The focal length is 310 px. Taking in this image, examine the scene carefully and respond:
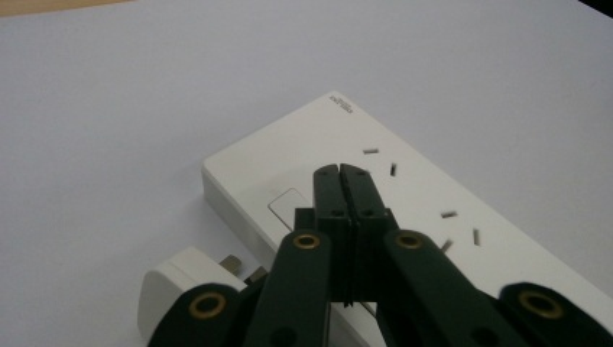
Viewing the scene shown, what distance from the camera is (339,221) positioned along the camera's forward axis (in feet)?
0.25

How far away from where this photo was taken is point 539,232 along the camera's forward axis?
16.6 centimetres

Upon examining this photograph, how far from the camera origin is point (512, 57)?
28.0 cm

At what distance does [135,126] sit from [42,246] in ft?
0.23

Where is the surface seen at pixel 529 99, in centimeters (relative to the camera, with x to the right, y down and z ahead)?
(17.4, -5.8, 24.3)

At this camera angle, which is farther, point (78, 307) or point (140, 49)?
point (140, 49)

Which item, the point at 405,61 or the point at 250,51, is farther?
the point at 405,61

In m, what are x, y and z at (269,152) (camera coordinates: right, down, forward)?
(-0.016, -0.009, 0.138)

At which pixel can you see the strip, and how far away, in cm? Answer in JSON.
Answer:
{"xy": [412, 188], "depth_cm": 13.8}

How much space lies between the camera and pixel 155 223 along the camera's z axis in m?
0.14

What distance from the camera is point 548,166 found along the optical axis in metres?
0.20

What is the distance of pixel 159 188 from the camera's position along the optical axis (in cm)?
14.6

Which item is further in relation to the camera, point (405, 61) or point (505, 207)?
point (405, 61)

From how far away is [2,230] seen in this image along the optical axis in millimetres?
125

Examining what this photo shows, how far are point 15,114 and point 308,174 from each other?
15.4 centimetres

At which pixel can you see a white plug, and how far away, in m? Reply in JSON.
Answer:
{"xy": [174, 286], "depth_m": 0.088}

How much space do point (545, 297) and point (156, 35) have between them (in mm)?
248

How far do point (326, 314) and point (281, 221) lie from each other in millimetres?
68

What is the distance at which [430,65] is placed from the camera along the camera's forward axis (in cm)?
24.8

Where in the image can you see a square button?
(289, 207)
